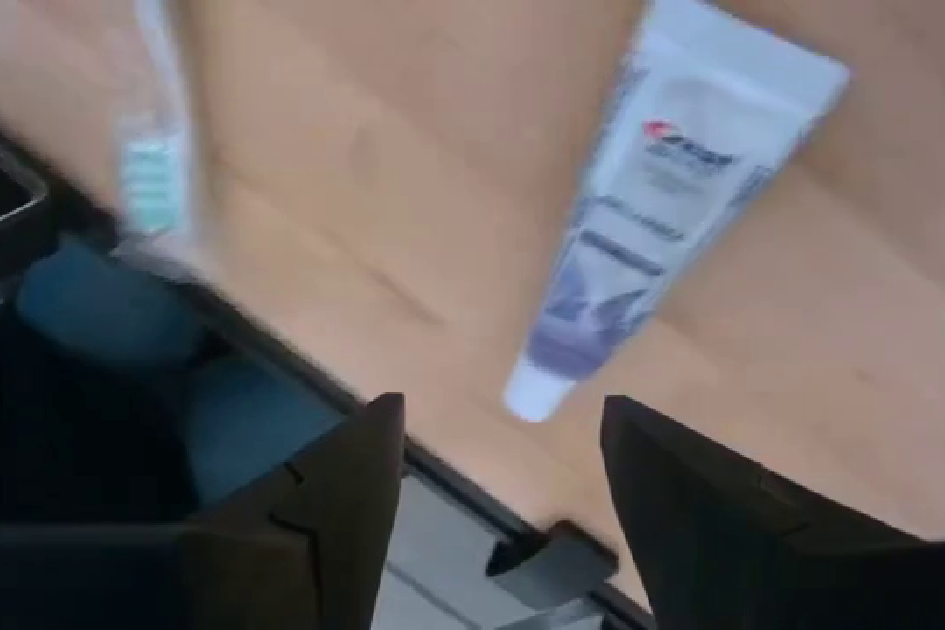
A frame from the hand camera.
Lining my fingers up with the small white toothpaste tube takes a sideways move of 3.9 cm to the right.
Along the gripper's pointing direction, the small white toothpaste tube lies ahead of the fingertips by 1.9 cm.
